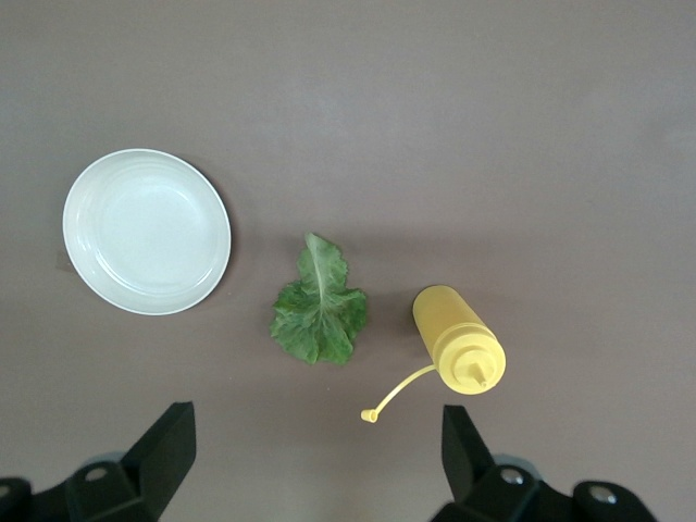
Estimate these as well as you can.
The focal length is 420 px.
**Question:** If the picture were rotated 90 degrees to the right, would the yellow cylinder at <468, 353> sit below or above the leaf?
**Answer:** below

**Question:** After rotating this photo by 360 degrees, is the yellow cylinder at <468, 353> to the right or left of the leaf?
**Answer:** right

